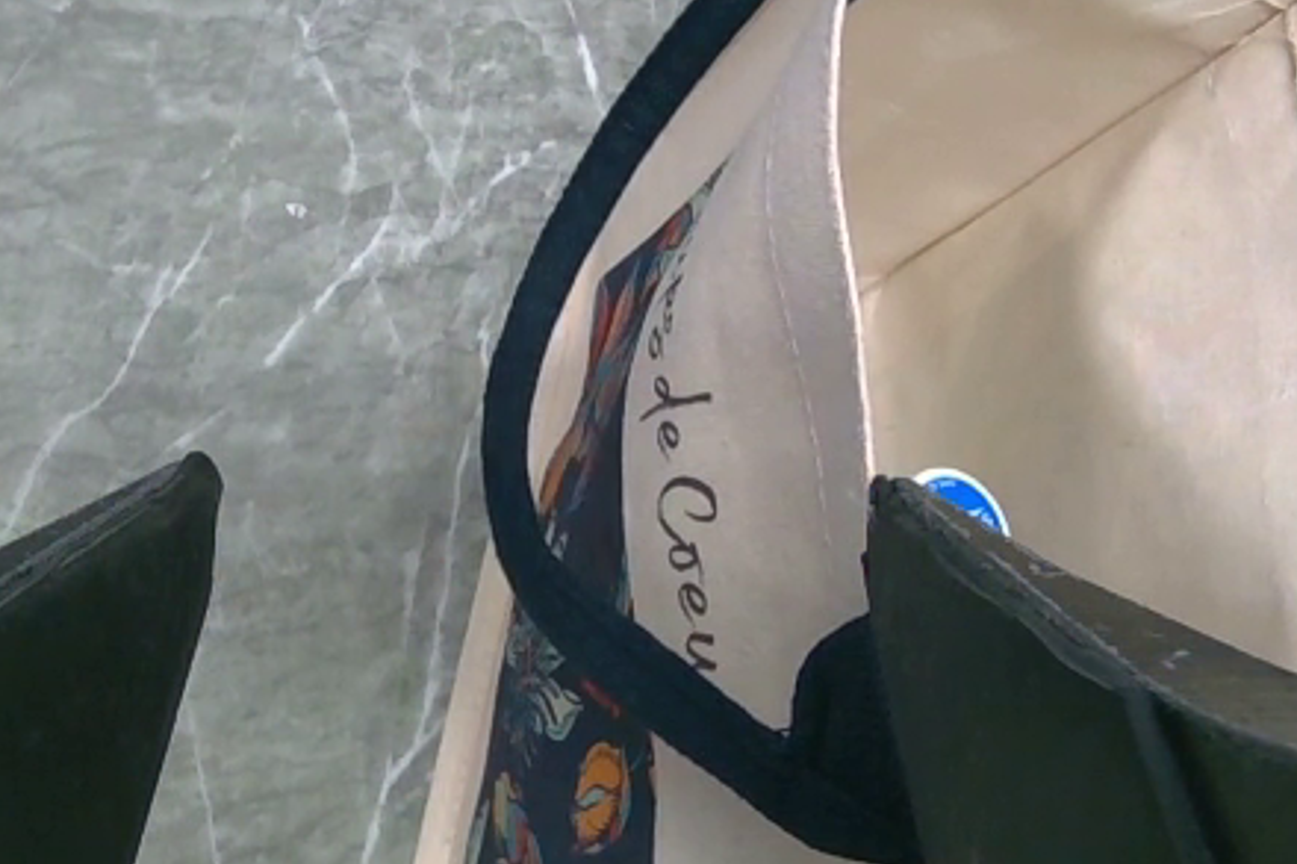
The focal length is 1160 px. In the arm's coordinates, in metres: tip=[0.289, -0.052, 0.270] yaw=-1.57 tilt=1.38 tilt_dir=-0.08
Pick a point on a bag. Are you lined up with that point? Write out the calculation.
Bag: pixel (1036, 172)
Where the gripper would land if lowered vertically: (236, 764)
Error right in the image ≈ 0.230 m
Error up in the image ≈ 0.203 m
Image right, in the arm's axes = (cos(yaw), sin(yaw)) = (cos(-1.57), sin(-1.57)) = (0.001, -1.000)
Image up, in the arm's axes = (-sin(yaw), cos(yaw)) = (1.000, 0.001)
Move = error right * image right + error up * image up = 0.230 * (0.001, -1.000) + 0.203 * (1.000, 0.001) = (0.203, -0.230) m
Goal = tip + move = (0.289, -0.052) + (0.203, -0.230) = (0.492, -0.282) m
Distance to move = sqrt(0.203^2 + (-0.230)^2) = 0.307 m
Lined up (within 0.02 m)? 0.307 >= 0.02, so no
